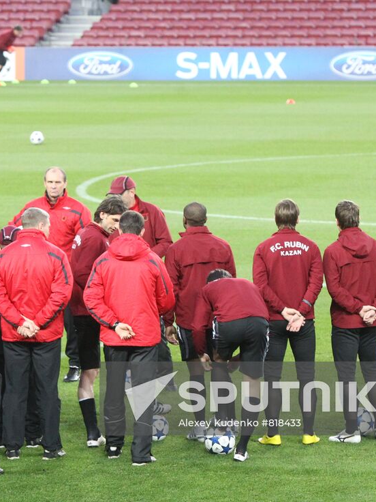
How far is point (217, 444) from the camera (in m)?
18.234
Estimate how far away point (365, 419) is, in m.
19.156
